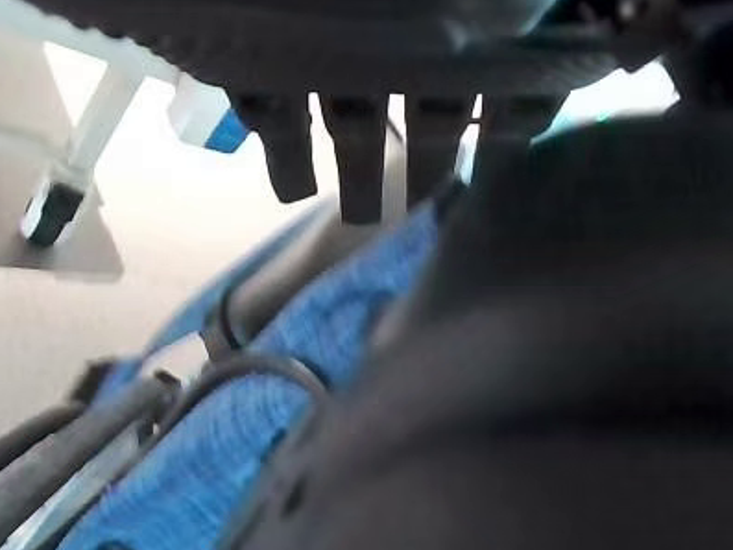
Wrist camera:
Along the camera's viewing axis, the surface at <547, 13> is 6 centimetres out.
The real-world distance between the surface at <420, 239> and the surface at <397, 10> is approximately 4 centimetres.
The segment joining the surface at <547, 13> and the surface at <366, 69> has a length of 2 centimetres.
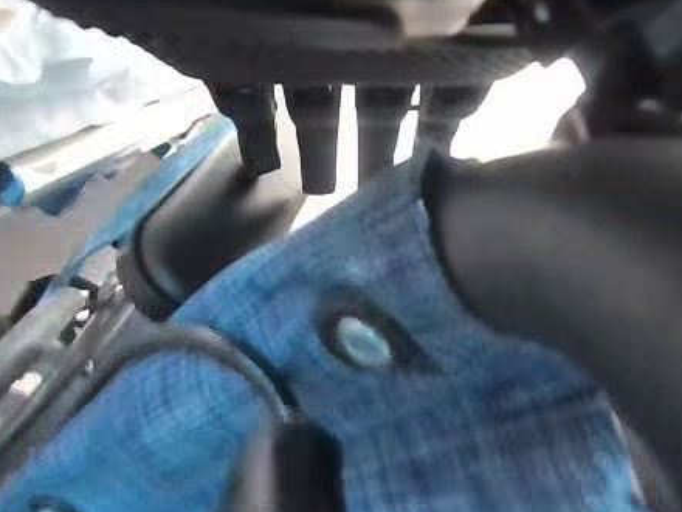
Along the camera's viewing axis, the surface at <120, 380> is 10 centimetres out.
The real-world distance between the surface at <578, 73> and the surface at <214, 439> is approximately 9 centimetres.
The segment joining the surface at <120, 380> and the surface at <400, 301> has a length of 7 centimetres.
